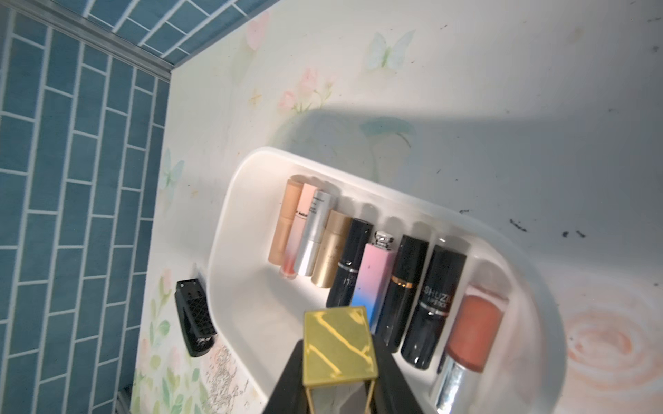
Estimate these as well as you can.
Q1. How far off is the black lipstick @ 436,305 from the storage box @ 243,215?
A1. 18.5 cm

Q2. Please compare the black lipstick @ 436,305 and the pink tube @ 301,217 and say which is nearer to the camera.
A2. the black lipstick

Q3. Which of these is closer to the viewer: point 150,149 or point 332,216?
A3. point 332,216

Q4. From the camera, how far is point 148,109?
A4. 54.1 cm

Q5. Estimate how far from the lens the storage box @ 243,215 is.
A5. 23.4 cm

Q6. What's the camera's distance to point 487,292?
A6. 14.7 cm

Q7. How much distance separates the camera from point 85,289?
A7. 48.5 cm

